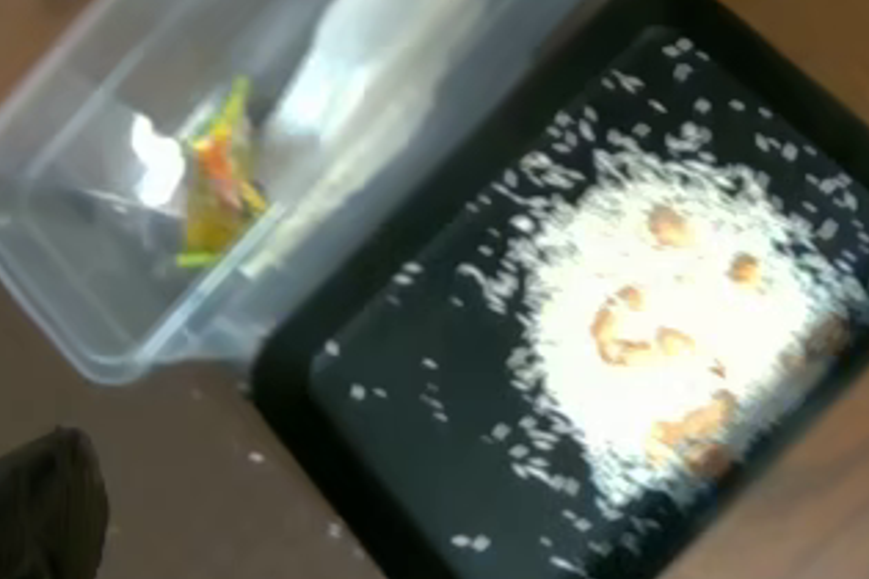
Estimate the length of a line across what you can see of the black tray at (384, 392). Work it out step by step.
Physical size ≈ 28.6 cm
Edges: (371, 549), (825, 95)
Apparent size = sqrt((825 - 371)^2 + (549 - 95)^2) = 642 px
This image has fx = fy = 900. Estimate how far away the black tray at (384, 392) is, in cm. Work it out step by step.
Depth = focal length * physical size / apparent size = 900 * 28.6 / 642 = 40.1 cm
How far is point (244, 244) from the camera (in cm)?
34.4
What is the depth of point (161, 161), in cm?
45.5
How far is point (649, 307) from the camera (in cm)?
40.0
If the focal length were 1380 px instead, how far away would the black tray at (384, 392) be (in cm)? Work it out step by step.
Depth = focal length * physical size / apparent size = 1380 * 28.6 / 642 = 61.5 cm
